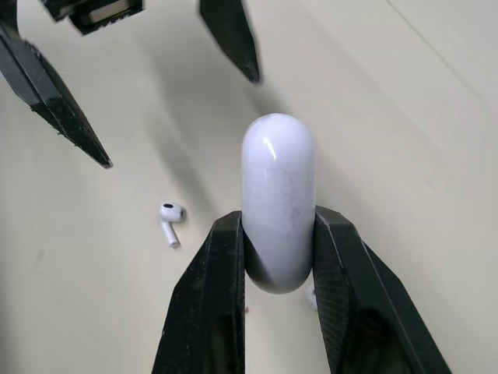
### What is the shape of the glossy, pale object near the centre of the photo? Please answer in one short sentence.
It is an elongated capsule shape with rounded ends.

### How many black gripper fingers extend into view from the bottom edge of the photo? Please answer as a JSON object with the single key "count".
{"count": 2}

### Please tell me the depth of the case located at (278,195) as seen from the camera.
0.077 meters.

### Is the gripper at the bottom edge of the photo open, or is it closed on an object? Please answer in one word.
Closed

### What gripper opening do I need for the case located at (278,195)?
0.020 meters.

